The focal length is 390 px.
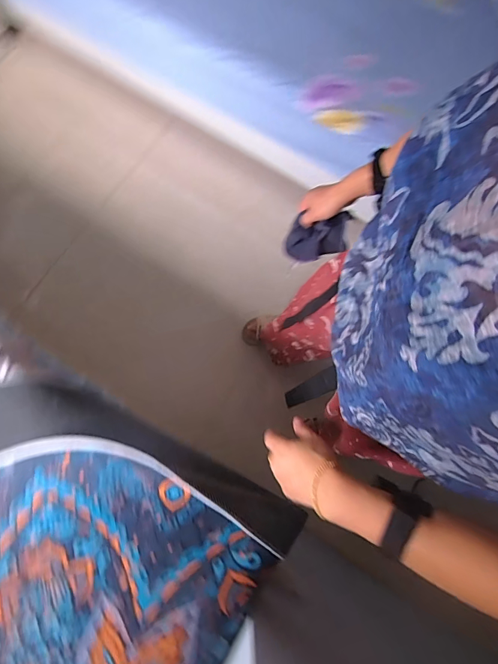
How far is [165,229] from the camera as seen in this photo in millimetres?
1413

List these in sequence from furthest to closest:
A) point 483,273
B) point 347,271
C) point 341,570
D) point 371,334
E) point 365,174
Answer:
point 341,570 > point 365,174 > point 347,271 > point 371,334 > point 483,273

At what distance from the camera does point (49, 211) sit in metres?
1.907

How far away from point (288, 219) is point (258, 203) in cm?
14.3

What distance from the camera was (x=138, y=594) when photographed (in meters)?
0.496

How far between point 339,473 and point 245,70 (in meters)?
1.028

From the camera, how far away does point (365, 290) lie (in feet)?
1.298

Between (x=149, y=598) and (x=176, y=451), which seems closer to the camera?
(x=149, y=598)

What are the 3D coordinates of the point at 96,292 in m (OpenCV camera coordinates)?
(-0.557, -0.144, 1.433)

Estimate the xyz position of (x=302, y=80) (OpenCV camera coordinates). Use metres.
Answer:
(0.135, -0.638, 0.993)

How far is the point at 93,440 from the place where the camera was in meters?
0.560

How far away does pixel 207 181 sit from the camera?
56.92 inches

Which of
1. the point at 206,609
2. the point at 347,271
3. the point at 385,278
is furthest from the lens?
the point at 206,609

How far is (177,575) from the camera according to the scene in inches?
19.84

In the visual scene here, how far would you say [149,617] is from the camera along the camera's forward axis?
47.4cm

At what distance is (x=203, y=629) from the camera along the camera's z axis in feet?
1.510

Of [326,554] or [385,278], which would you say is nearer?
[385,278]

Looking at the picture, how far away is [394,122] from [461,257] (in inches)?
36.14

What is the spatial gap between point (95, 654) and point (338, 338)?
1.534 feet

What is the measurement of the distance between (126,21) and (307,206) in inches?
31.74

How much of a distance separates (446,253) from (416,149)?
3.94 inches

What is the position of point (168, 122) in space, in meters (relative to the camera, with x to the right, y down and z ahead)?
(-0.291, -0.757, 1.412)

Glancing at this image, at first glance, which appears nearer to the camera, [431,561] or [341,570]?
[431,561]
